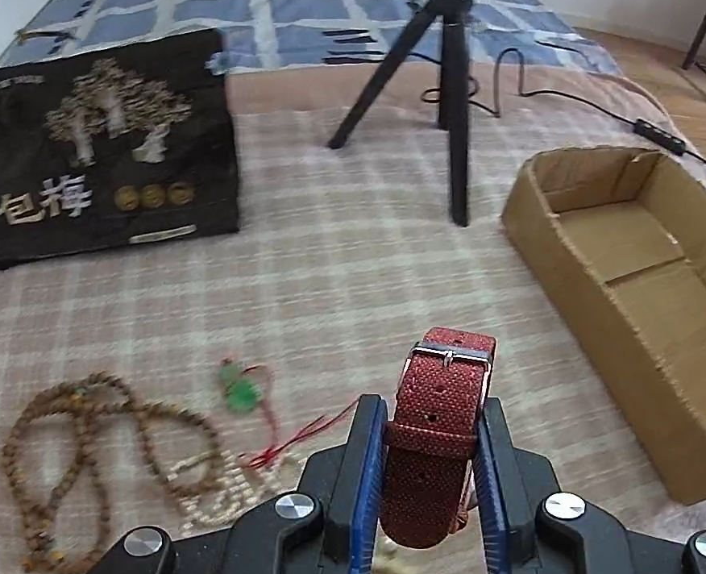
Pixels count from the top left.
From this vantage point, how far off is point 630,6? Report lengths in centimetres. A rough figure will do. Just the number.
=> 156
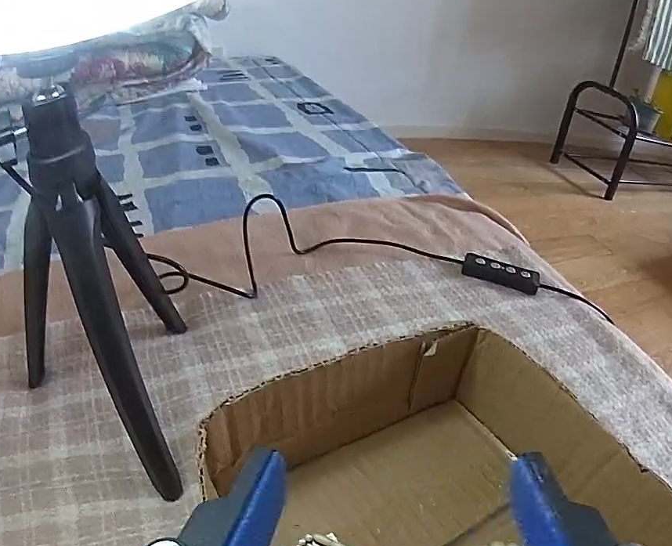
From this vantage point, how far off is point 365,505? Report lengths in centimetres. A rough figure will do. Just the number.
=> 22
